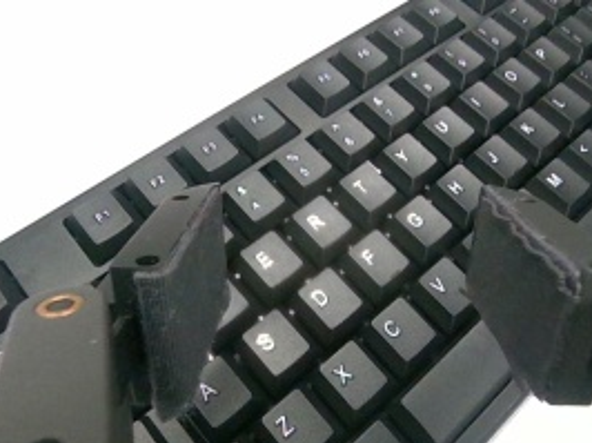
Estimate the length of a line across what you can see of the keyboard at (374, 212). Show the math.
Actual span ≈ 12.9 cm
Edges: (291, 71), (499, 421)
Apparent span = sqrt((499 - 291)^2 + (421 - 71)^2) = 407 px
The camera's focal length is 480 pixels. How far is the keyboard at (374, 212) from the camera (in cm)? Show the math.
Distance from the camera = focal length * actual span / apparent span = 480 * 12.9 / 407 = 15.2 cm
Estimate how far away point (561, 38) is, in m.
0.182
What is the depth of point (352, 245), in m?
0.142
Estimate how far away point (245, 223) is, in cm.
14.0
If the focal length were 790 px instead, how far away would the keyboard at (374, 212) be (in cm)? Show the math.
Distance from the camera = focal length * actual span / apparent span = 790 * 12.9 / 407 = 25.0 cm
